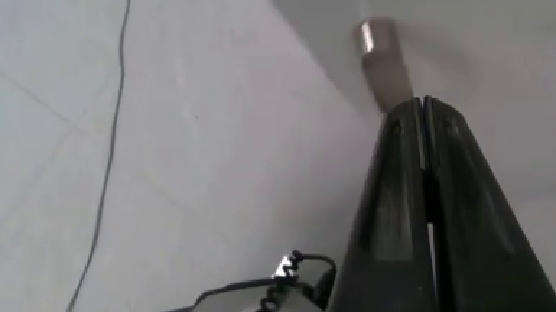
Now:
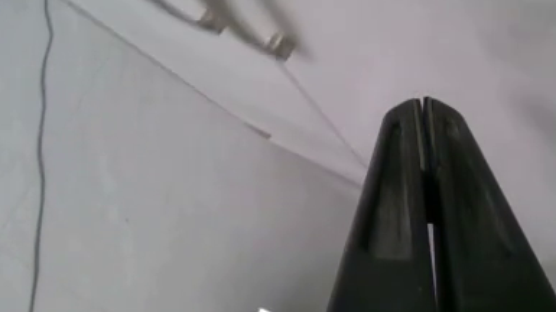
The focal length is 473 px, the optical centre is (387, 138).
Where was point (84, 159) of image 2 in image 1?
[162, 57]
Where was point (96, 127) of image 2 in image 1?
[175, 28]
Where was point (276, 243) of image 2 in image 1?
[336, 151]
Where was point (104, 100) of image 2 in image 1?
[185, 3]
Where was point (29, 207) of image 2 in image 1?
[108, 96]
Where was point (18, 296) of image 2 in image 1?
[92, 176]
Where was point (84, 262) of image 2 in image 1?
[154, 151]
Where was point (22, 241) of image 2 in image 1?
[99, 127]
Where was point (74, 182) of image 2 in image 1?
[151, 77]
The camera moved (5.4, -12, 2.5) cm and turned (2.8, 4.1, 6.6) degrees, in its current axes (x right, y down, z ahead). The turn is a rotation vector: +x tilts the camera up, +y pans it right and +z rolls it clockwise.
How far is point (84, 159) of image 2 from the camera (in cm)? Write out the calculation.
In image 1: (162, 57)
Lens distortion: small
Without the rotation = (162, 57) rotated by (-2.8, -4.1, -6.6) degrees = (114, 107)
Parallax in y = 107 - 159 = -52 px
Pixels from centre = 107 - 138 = -31 px
Depth = (focal length * move down - pixels from centre * move ahead) / parallax = (473 * (-12) - (-31) * 2.5) / (-52) = (-5676 - (-77.5)) / (-52) = -5598.5 / (-52) = 107.7 cm
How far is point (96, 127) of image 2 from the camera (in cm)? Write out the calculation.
In image 1: (175, 28)
Lens distortion: small
Without the rotation = (175, 28) rotated by (-2.8, -4.1, -6.6) degrees = (125, 76)
Parallax in y = 76 - 127 = -51 px
Pixels from centre = 76 - 138 = -62 px
Depth = (focal length * move down - pixels from centre * move ahead) / parallax = (473 * (-12) - (-62) * 2.5) / (-51) = (-5676 - (-155)) / (-51) = -5521 / (-51) = 108.3 cm
